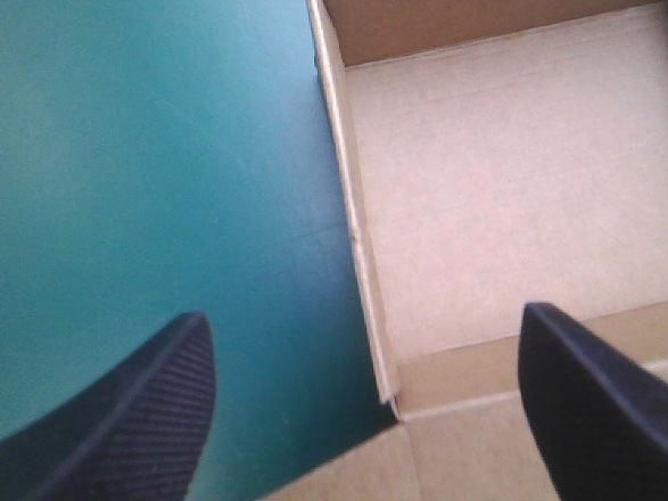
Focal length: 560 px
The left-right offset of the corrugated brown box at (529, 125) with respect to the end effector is 0.103 metres to the right.
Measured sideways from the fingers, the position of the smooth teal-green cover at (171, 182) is 0.111 metres to the left.
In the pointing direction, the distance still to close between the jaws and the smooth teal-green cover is 0.217 metres.
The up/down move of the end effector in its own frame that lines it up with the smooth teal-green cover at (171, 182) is 0.037 metres down.
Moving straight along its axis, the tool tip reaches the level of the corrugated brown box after 0.231 metres.
